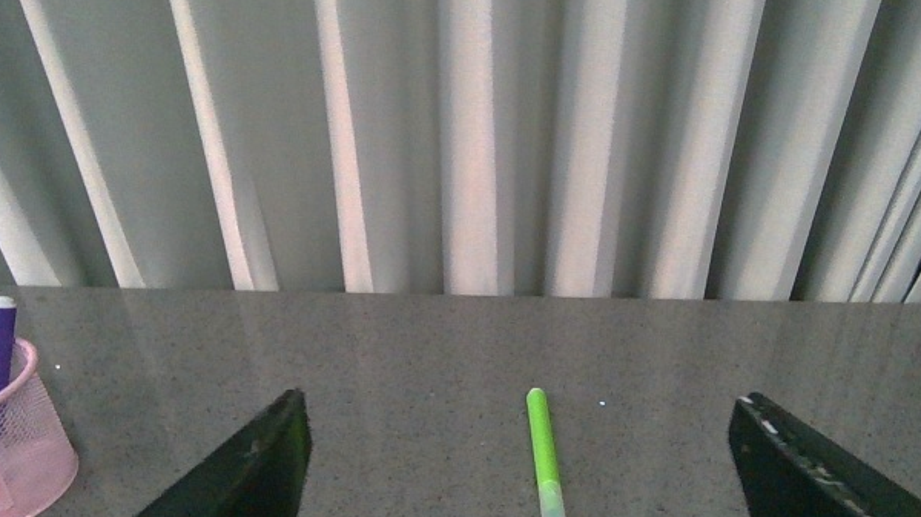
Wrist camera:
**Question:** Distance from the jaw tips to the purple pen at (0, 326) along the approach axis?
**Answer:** Roughly 245 millimetres ahead of the tips.

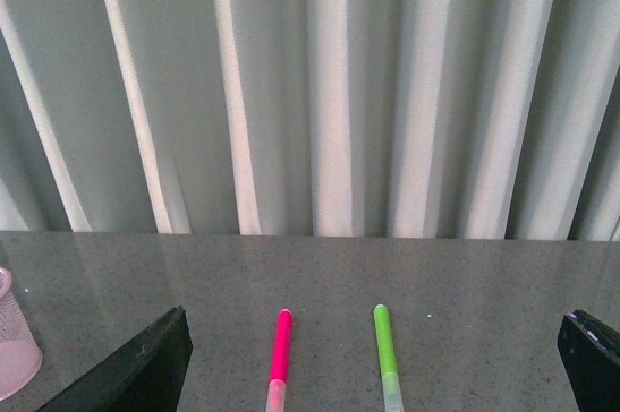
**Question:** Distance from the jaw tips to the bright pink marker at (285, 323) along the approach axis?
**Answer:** Roughly 290 millimetres ahead of the tips.

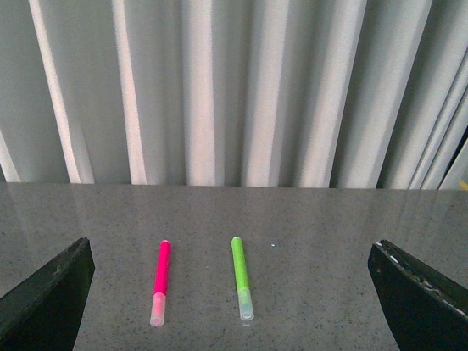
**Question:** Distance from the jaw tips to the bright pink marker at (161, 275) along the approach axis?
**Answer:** Roughly 238 millimetres ahead of the tips.

